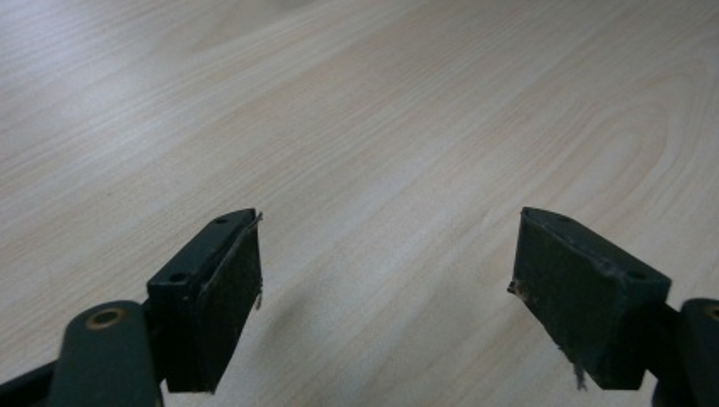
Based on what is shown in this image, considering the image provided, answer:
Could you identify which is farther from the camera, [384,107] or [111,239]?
[384,107]

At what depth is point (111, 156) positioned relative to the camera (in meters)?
0.151

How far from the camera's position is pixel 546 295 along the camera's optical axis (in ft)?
0.270

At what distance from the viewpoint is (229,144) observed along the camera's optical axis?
0.155 m

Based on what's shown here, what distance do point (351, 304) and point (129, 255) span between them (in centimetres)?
8.0

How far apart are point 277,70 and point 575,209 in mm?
146

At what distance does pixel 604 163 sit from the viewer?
14.9cm

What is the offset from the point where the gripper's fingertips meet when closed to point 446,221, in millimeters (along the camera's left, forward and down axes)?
(-22, 22, -1)

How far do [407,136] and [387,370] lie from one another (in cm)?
9.3

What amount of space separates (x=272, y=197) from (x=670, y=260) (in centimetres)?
14.4

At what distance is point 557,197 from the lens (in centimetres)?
14.1

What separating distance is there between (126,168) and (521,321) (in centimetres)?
15.8

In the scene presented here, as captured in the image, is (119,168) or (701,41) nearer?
(119,168)

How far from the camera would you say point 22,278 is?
0.123 m

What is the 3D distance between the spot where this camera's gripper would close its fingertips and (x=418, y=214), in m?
0.026

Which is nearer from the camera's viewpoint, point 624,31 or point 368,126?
point 368,126

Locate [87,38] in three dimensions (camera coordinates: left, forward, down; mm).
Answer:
(146, 195, -89)

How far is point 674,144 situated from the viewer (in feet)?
0.508

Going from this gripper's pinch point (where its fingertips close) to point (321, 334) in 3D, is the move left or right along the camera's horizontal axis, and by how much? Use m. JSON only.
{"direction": "left", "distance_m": 0.021}

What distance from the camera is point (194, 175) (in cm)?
14.6

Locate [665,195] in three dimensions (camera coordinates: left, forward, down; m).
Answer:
(-0.118, 0.141, -0.003)

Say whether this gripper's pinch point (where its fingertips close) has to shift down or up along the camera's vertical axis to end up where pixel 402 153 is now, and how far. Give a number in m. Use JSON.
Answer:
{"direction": "up", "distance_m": 0.028}

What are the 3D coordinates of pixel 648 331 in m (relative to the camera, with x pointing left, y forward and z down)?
(-0.049, 0.062, 0.022)

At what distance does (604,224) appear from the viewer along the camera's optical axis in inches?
5.29

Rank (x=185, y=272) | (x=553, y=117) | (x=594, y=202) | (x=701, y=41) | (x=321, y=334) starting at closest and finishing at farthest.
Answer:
(x=185, y=272) < (x=321, y=334) < (x=594, y=202) < (x=553, y=117) < (x=701, y=41)

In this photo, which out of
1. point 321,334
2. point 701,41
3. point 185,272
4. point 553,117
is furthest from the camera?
point 701,41

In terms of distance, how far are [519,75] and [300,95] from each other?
10.6 centimetres
